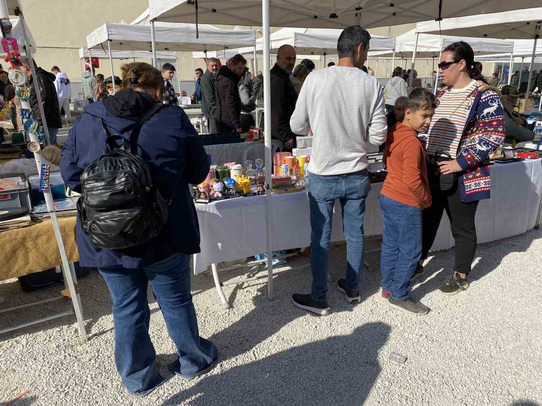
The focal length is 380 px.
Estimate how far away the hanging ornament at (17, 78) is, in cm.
183.3
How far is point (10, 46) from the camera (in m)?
1.784
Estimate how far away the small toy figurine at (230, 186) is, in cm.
267.6
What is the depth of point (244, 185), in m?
2.689
